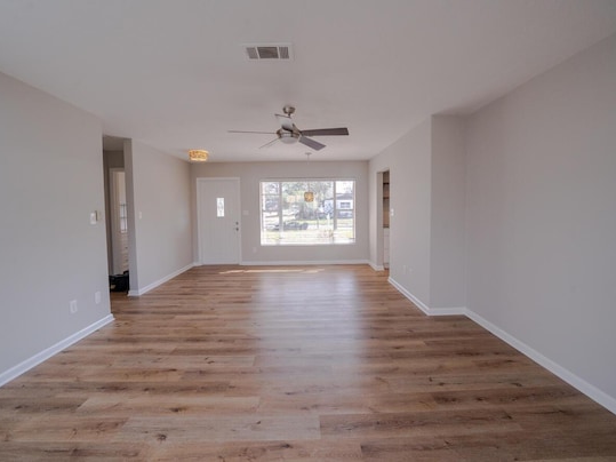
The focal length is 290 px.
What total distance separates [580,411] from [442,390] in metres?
0.84

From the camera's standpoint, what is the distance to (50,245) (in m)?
2.81

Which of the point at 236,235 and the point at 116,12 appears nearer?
the point at 116,12

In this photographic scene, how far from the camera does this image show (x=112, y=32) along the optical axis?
186 cm

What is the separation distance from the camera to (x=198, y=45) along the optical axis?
200 centimetres

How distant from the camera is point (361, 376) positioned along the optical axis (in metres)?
2.39

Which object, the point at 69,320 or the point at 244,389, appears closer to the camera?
the point at 244,389

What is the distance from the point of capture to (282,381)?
91.7 inches

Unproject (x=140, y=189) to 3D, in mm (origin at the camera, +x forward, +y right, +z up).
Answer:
(4708, -2727, 674)

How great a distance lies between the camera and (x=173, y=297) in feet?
14.9

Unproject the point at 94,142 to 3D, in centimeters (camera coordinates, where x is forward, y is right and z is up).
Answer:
(342, -252, 104)

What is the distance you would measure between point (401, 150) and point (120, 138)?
14.5 feet

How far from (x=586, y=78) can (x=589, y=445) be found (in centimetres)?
241

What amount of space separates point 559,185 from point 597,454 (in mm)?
1804

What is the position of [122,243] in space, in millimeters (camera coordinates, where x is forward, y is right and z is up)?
(5811, -3710, -243)

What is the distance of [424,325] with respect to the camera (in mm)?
3415

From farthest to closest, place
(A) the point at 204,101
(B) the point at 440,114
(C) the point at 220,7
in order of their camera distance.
(B) the point at 440,114, (A) the point at 204,101, (C) the point at 220,7

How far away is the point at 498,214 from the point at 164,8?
3.35 meters

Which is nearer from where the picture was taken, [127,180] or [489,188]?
[489,188]

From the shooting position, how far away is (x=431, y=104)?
320 centimetres

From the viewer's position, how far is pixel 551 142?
2.42m

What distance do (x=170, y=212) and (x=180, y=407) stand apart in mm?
4483

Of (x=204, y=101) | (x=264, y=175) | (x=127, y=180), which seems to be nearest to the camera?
(x=204, y=101)
